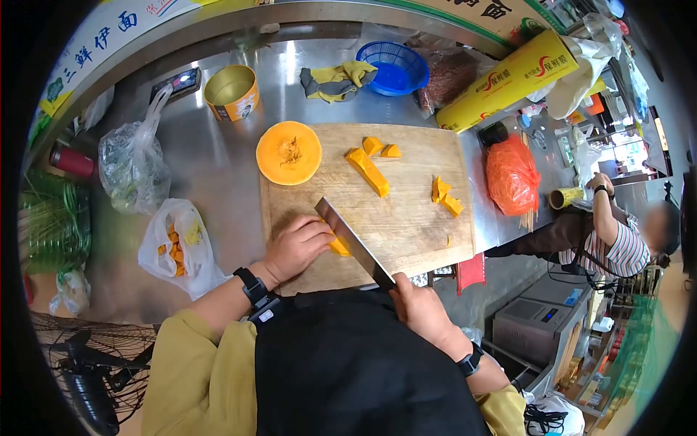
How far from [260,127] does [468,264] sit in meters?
1.201

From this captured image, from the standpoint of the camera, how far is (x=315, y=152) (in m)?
0.379

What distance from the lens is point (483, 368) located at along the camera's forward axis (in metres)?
0.250

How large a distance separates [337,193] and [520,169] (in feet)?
1.701

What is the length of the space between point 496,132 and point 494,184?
0.165 metres

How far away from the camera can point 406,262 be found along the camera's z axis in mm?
461

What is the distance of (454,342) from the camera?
0.273 m

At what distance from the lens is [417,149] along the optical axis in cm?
47.9

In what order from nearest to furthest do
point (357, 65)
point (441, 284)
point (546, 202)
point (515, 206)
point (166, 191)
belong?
point (166, 191), point (357, 65), point (515, 206), point (546, 202), point (441, 284)

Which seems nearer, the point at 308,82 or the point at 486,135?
the point at 308,82

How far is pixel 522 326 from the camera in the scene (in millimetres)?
1186

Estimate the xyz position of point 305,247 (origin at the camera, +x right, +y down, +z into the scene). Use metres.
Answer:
(-0.080, 0.038, 0.336)

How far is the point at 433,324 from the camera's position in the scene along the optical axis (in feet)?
0.927

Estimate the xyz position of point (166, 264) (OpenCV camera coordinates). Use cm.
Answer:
(-39.1, 8.4, 32.6)

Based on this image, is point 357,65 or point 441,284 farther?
point 441,284

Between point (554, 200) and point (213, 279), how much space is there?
48.37 inches

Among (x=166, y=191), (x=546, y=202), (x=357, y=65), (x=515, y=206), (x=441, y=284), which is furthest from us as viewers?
(x=441, y=284)

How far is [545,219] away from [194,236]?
115.0cm

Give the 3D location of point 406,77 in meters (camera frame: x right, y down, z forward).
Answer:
(0.133, -0.396, 0.504)

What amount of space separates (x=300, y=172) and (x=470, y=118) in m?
0.423

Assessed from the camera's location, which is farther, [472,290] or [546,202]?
[472,290]

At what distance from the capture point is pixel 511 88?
12.03 inches

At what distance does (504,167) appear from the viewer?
1.701 feet
